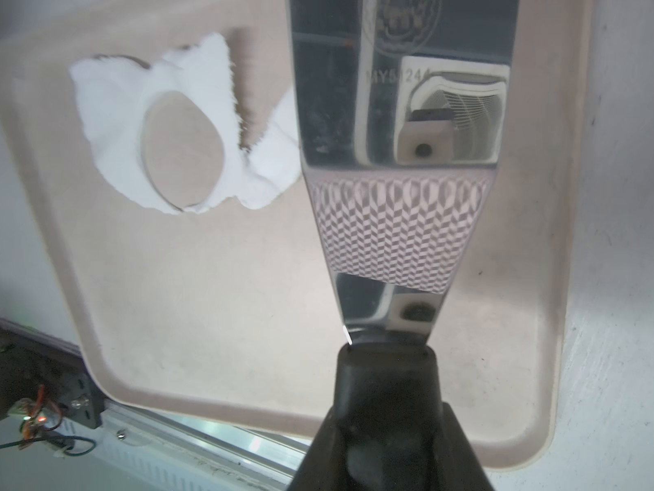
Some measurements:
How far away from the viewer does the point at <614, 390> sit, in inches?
5.0 inches or so.
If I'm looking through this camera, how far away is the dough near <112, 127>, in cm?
The camera is 21.0 centimetres from the dough near <112, 127>.
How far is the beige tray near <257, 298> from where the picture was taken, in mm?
199 millimetres.
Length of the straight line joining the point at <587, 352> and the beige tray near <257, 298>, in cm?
Around 20.0 centimetres.
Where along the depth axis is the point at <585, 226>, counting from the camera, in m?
Somewhere near 0.118 metres.
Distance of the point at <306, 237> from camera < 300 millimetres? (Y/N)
Y
